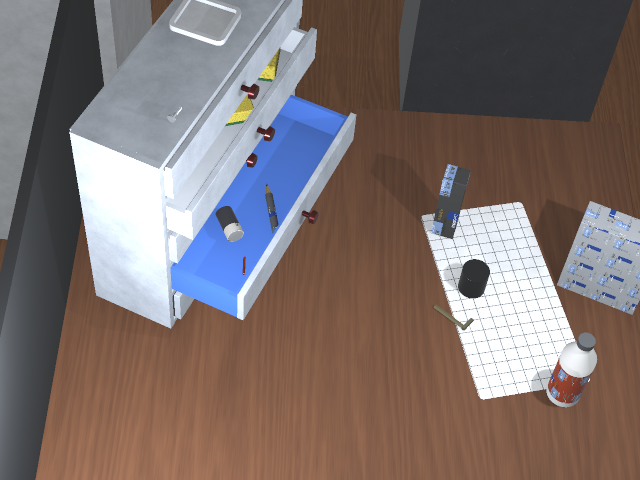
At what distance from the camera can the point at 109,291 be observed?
2.263 meters

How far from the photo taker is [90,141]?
1912 millimetres

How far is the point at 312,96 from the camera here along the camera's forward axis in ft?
12.709

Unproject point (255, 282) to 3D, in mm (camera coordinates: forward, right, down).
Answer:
(2138, -113, 75)

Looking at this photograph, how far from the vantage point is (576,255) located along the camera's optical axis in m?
2.283

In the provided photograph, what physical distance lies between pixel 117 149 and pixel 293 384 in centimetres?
57.5

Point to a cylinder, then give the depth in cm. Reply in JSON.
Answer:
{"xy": [473, 278], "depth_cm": 230.2}

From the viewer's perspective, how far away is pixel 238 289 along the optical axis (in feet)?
6.974

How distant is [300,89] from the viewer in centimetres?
388.8

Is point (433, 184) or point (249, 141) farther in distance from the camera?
point (433, 184)

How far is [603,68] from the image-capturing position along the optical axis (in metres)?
3.617

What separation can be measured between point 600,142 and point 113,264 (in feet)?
3.564

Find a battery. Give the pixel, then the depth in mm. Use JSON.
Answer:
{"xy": [229, 224], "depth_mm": 2242}

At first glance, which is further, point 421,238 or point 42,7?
point 42,7

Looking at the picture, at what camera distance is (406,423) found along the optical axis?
7.147ft

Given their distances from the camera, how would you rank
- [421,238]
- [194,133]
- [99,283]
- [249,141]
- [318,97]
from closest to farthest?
1. [194,133]
2. [249,141]
3. [99,283]
4. [421,238]
5. [318,97]

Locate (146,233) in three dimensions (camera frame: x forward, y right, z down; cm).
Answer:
(204.7, -29.2, -1.1)

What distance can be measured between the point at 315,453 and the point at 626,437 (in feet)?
1.844

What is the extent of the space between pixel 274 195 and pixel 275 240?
6.93 inches
